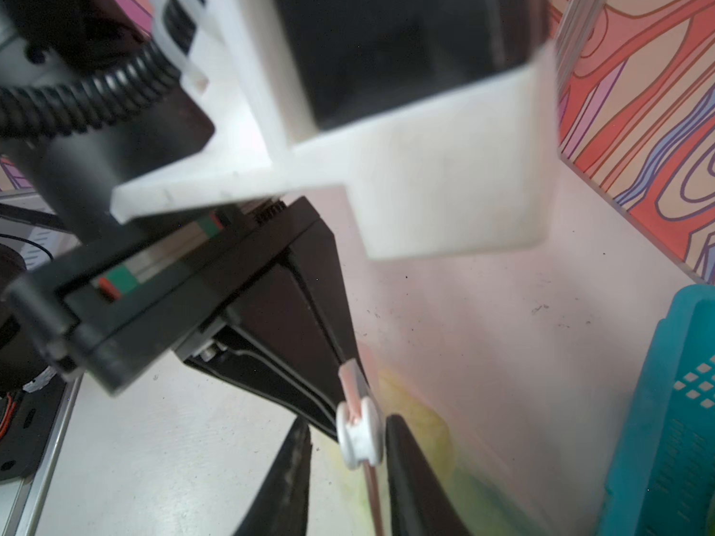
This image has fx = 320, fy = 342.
What is the projected distance from the fingertips to the blue basket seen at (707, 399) along the approach direction (centimetres)?
14.0cm.
Which way should the end effector shift to line up with the blue basket, left or right?
Right.
